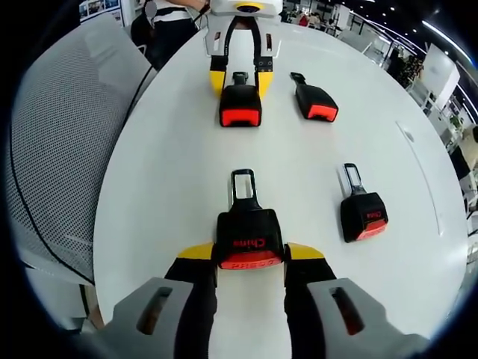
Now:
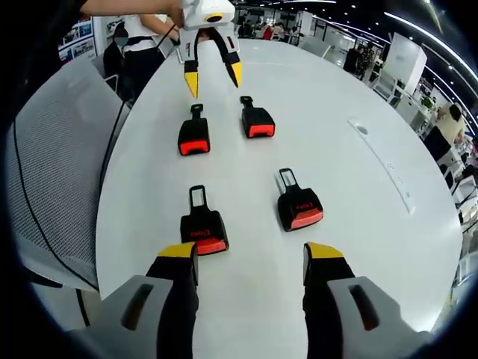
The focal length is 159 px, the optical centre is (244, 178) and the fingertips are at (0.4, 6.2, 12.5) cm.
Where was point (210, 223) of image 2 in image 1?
[265, 227]
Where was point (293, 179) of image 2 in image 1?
[358, 178]
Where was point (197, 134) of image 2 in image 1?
[245, 103]
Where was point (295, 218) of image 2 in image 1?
[365, 229]
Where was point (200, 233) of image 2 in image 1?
[250, 243]
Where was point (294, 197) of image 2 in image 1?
[362, 202]
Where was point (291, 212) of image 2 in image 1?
[362, 221]
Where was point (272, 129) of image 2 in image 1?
[334, 114]
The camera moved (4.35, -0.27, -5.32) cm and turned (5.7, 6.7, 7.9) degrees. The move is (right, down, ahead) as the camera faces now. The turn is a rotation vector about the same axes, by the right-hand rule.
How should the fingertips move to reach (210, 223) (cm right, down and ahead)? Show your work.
Match in image 1: (265, 227)
Lens distortion: small
With the camera's turn undone = (265, 227) rotated by (-5.7, -6.7, -7.9) degrees = (255, 242)
Disparity in x = 255 − 210 = 45 px
Pixels from centre = 255 − 244 = 11 px
Depth = (focal length × move right − pixels from centre × move ahead) / disparity = (159 × 4.35 − 11 × (-5.32)) / 45 = (691.65 − (-58.52)) / 45 = 750.17 / 45 = 16.7 cm
Right of the camera ≈ -3.7 cm
Down from the camera ≈ 4.9 cm
Offset = (right, down, depth) − fingertips = (-3.7, 4.9, 16.7) − (0.4, 6.2, 12.5) = (-4.1, -1.3, 4.2) cm
Between the fingers? no
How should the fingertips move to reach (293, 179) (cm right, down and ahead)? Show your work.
Match in image 1: (358, 178)
Lens distortion: too large to triangulate
Depth ≈ 22.2 cm
Right of the camera ≈ 7.2 cm
Down from the camera ≈ 0.1 cm
Offset = (right, down, depth) − fingertips = (7.2, 0.1, 22.2) − (0.4, 6.2, 12.5) = (6.8, -6.1, 9.7) cm
Between the fingers? no
